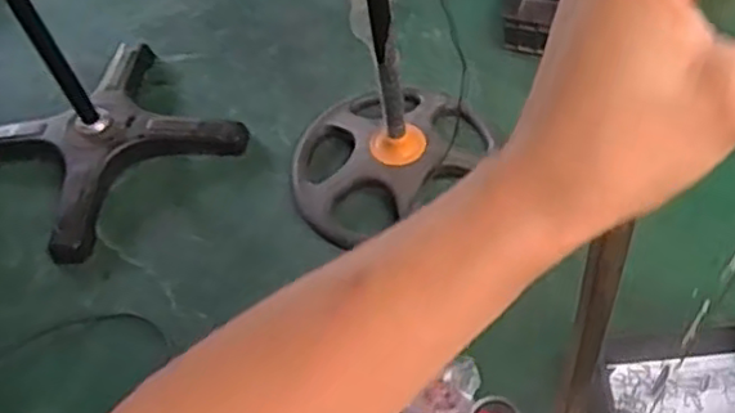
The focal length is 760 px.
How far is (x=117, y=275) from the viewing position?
1807mm

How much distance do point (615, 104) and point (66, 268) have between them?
1646 millimetres

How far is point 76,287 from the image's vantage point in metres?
1.70

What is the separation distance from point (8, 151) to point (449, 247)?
1.88 meters

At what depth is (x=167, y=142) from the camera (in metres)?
1.82

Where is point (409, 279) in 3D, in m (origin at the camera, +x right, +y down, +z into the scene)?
(0.013, 0.022, 0.231)

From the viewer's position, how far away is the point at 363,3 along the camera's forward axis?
143.7 centimetres

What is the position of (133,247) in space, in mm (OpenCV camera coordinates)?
(-486, 85, 1736)

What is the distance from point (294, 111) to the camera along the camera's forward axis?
83.76 inches

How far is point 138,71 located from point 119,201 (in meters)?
0.39

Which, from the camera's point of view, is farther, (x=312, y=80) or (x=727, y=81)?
(x=312, y=80)

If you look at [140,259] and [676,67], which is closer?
[676,67]

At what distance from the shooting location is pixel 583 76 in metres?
0.19

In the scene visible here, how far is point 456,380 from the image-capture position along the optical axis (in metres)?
1.27

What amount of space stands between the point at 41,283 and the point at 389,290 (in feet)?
5.03

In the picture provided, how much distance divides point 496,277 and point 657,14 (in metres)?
0.09

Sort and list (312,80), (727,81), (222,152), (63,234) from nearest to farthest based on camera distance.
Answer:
(727,81)
(63,234)
(222,152)
(312,80)

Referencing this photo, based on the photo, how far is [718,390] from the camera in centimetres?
135.5

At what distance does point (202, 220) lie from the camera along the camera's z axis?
5.885ft

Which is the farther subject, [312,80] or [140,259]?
[312,80]

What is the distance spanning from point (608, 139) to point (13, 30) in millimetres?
2182

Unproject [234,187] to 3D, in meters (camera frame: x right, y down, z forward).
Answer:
(-0.291, -0.046, 1.802)

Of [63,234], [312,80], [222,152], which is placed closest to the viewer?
[63,234]
